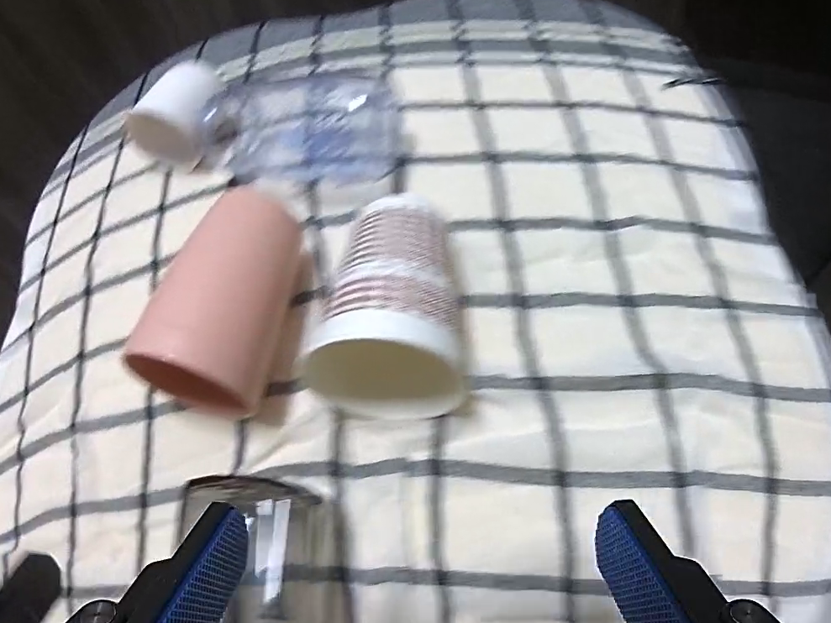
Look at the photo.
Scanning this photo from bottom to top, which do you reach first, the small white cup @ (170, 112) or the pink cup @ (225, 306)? the pink cup
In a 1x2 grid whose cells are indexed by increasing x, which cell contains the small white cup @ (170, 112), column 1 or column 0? column 0
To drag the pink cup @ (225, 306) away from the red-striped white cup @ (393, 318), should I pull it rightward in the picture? no
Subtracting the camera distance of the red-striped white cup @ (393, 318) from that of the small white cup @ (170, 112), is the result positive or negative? positive
